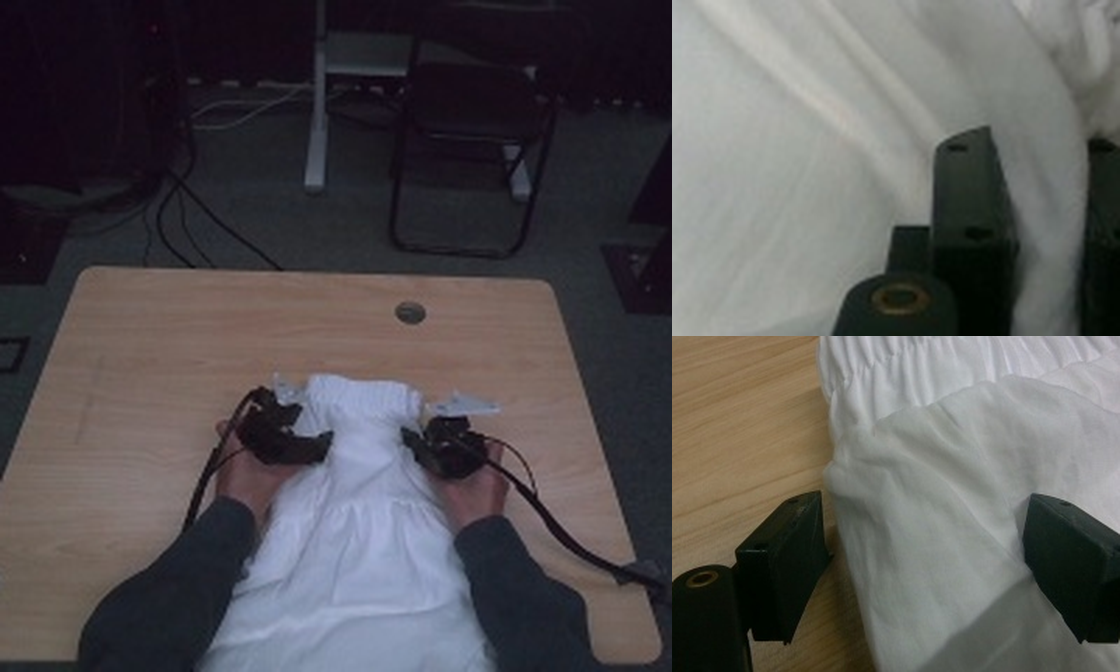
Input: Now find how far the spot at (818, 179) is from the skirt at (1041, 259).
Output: 0.033 m
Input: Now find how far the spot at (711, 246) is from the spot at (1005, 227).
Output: 0.041 m
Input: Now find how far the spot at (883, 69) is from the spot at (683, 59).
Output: 0.030 m
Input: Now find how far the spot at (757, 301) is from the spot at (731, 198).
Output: 0.014 m
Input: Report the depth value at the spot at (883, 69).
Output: About 0.101 m from the camera.
